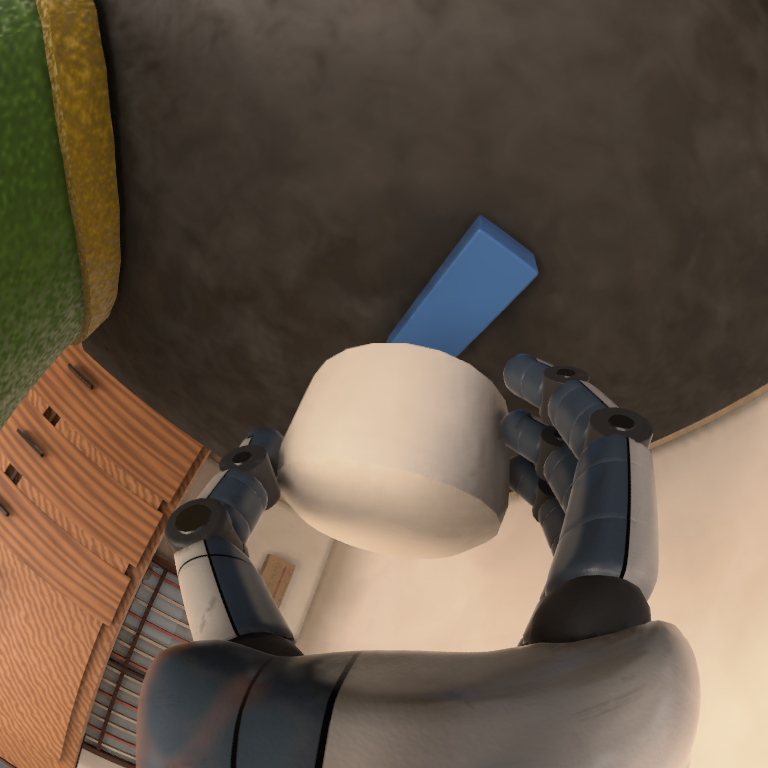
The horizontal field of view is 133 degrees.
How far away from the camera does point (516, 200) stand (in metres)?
0.17

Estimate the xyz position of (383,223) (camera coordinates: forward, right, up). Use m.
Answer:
(0.206, 0.000, 0.109)

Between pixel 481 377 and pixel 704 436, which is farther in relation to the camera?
pixel 704 436

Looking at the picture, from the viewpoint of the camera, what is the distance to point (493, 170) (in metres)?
0.16

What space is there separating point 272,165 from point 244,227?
2.43 inches

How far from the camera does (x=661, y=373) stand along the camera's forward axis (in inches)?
8.50

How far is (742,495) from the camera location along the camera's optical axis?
444 mm

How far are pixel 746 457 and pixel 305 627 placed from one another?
2.30 meters

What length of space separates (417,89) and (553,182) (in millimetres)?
96

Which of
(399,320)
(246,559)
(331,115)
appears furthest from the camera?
(399,320)

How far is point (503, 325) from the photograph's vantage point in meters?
0.24

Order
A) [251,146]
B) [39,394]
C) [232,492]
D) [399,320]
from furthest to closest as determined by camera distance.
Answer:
[39,394]
[399,320]
[251,146]
[232,492]

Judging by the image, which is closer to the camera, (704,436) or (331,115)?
(331,115)

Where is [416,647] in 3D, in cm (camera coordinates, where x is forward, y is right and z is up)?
(100.9, 12.8, -103.4)

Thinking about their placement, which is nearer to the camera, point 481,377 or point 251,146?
point 481,377

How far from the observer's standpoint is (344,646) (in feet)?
4.25

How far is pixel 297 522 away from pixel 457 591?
4.221 feet

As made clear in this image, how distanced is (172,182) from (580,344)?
0.37 m

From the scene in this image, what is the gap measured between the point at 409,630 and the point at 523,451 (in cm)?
139.8

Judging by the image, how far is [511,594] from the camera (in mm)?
890

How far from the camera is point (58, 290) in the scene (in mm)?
209

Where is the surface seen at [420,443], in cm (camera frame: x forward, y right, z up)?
(10.1, 1.1, -1.8)

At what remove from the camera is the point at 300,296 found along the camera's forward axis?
272 mm
